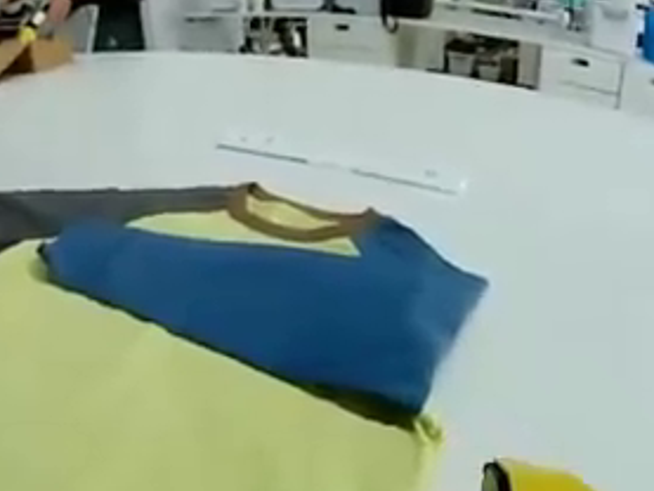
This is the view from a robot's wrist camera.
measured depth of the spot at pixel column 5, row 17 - 1045 millimeters
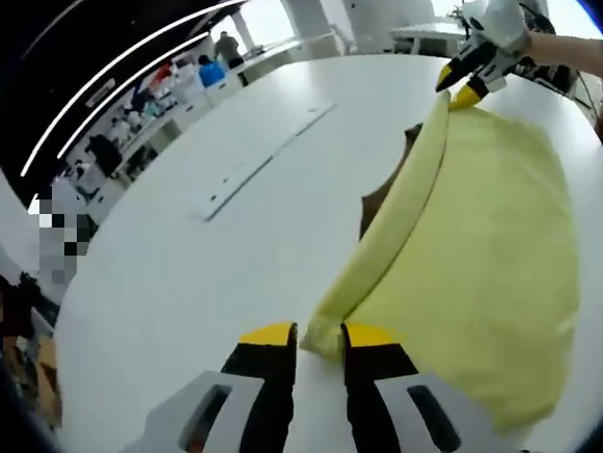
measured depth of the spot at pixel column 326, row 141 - 277 millimeters
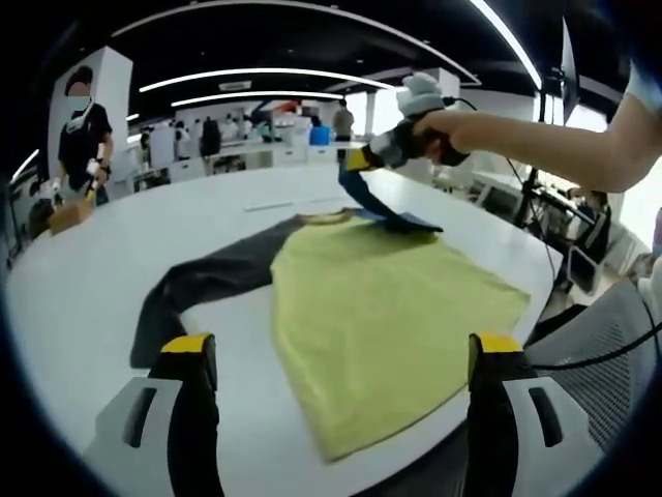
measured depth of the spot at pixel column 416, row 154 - 269 millimeters
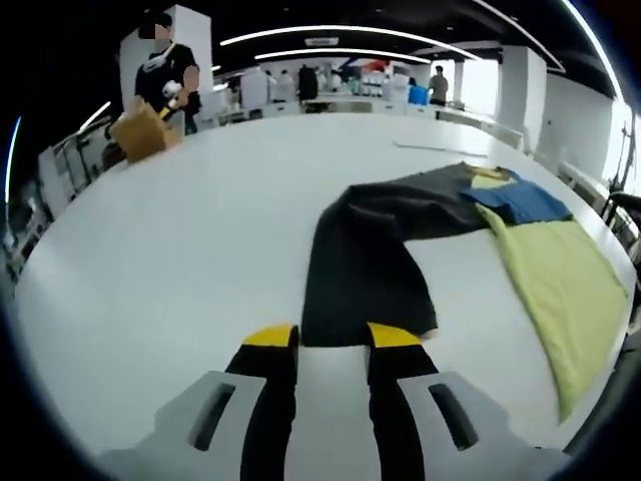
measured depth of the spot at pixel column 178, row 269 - 183 millimeters
